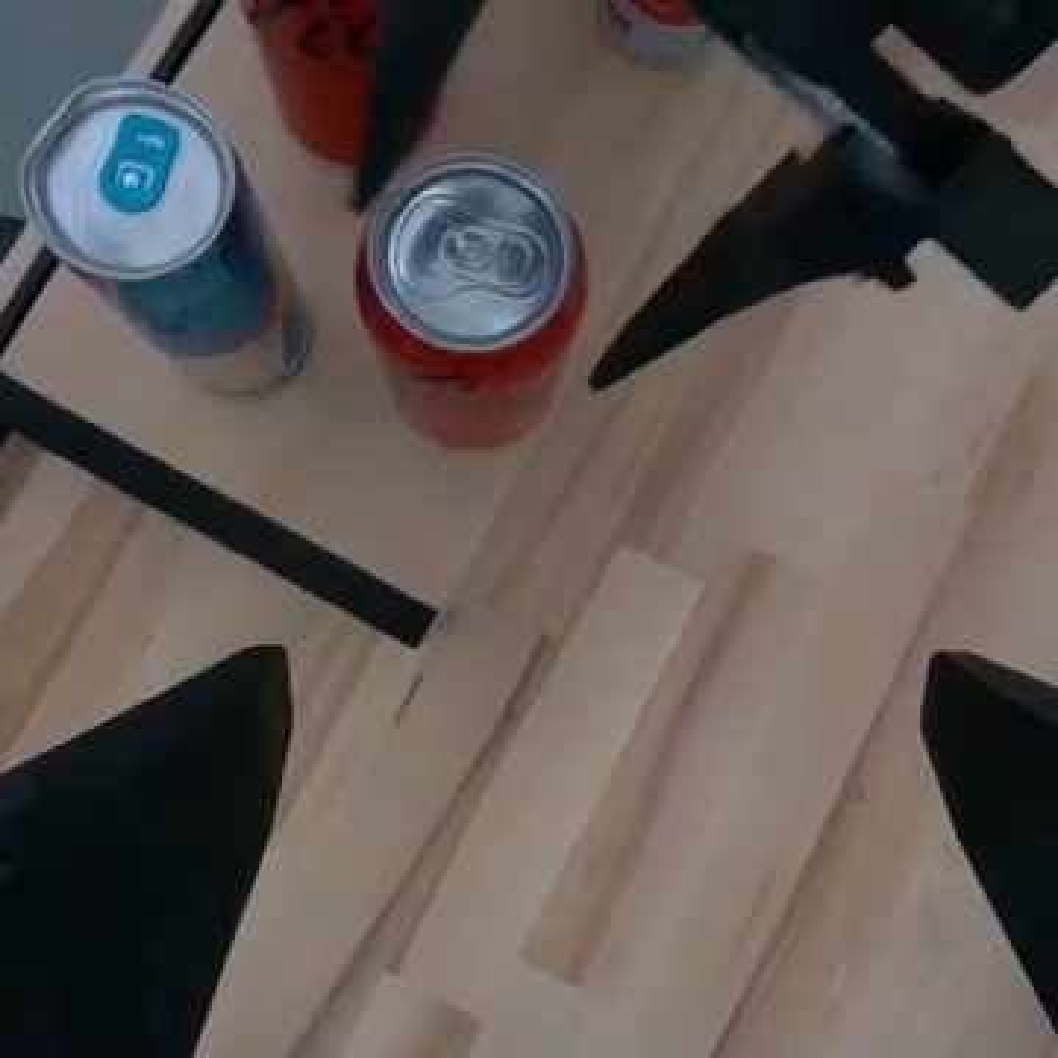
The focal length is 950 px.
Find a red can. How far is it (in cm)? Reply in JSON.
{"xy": [471, 254], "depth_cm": 25.1}
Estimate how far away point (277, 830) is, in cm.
39.5
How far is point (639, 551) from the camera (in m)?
0.417
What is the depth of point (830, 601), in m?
0.421
